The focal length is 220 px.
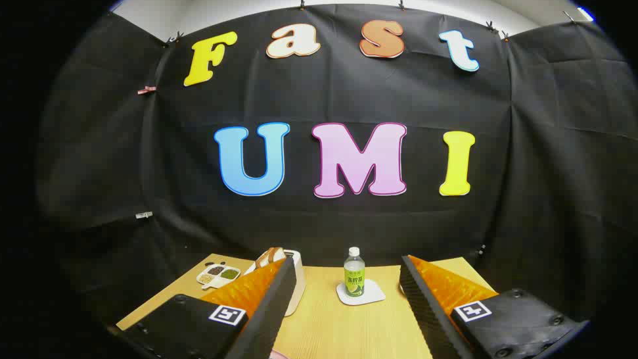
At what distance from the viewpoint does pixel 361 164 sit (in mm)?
778

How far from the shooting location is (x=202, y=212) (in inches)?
36.40

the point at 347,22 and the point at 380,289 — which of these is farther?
the point at 347,22

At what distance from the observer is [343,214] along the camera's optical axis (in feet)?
2.708

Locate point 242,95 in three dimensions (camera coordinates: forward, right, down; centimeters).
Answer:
(79.3, -32.7, -39.1)

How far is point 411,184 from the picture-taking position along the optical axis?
30.37 inches

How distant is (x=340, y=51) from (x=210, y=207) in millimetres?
947

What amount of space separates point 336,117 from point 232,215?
64.8 cm

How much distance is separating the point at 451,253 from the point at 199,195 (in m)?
1.211

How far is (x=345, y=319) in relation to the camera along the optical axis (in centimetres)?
47.5

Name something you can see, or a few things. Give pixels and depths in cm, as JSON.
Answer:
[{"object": "wooden table", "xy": [343, 333], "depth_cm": 41.4}, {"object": "green-labelled bottle", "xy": [353, 272], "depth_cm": 54.0}, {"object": "small divided dish", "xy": [219, 273], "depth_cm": 73.2}]

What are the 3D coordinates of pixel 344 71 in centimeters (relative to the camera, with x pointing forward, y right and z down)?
(72.1, 8.4, -47.2)

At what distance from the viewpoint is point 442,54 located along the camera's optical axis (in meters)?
0.654

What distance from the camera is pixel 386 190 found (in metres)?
0.786

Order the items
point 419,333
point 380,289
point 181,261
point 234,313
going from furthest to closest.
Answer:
point 181,261, point 380,289, point 419,333, point 234,313

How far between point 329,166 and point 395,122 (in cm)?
31.1

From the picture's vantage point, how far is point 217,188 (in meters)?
0.885

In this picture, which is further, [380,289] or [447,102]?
[447,102]
